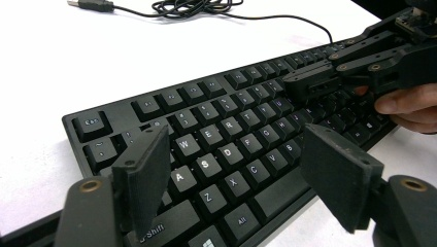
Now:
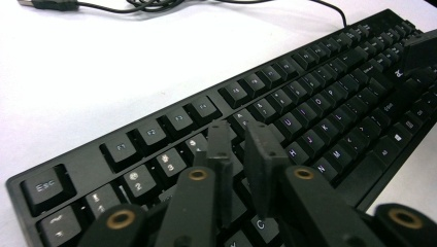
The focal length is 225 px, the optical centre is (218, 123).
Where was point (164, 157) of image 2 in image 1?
[181, 115]
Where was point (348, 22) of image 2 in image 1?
[333, 39]
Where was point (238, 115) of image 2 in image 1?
[239, 94]
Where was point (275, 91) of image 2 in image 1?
[270, 81]
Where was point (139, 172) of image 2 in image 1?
[161, 122]
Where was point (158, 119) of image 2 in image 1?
[177, 89]
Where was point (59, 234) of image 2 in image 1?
[101, 154]
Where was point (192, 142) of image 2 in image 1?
[202, 107]
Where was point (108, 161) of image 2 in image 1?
[137, 113]
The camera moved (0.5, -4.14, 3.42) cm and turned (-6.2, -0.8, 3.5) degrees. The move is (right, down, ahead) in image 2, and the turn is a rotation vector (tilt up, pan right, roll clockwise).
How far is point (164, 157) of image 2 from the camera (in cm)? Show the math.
Same point in image 1: (181, 115)
Lens distortion: small
With the camera's turn undone = (181, 115) rotated by (6.2, 0.8, -3.5) degrees = (183, 93)
Disparity in y = 93 - 157 = -64 px
Pixels from centre = 93 - 123 = -30 px
Depth = (focal length · move down - pixels from centre · move ahead) / disparity = (225 · (-4.14) - (-30) · 3.42) / (-64) = (-931.5 - (-102.6)) / (-64) = -828.9 / (-64) = 13.0 cm
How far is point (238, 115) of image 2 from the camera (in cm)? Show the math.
Same point in image 1: (239, 94)
Lens distortion: small
With the camera's turn undone = (239, 94) rotated by (6.2, 0.8, -3.5) degrees = (240, 67)
Disparity in y = 67 - 115 = -48 px
Pixels from centre = 67 - 123 = -56 px
Depth = (focal length · move down - pixels from centre · move ahead) / disparity = (225 · (-4.14) - (-56) · 3.42) / (-48) = (-931.5 - (-191.52)) / (-48) = -739.98 / (-48) = 15.4 cm
